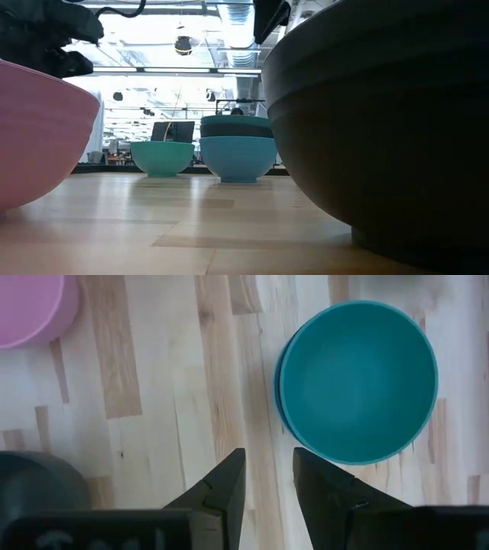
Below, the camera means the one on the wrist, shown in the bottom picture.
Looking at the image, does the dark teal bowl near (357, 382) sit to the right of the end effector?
Yes.
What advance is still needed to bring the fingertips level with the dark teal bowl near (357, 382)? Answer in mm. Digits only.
184
